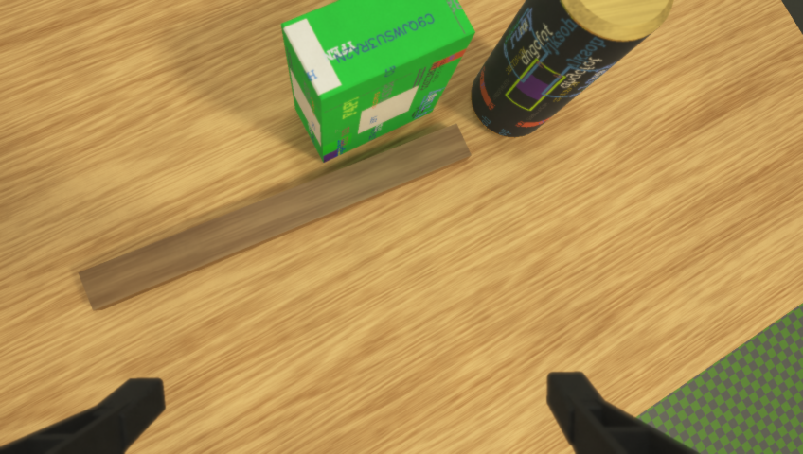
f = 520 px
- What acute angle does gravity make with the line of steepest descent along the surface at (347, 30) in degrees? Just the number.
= 90
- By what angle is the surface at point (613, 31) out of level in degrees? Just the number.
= 45
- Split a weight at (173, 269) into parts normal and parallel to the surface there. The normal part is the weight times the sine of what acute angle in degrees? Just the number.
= 90
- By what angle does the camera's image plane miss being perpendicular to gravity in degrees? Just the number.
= 12
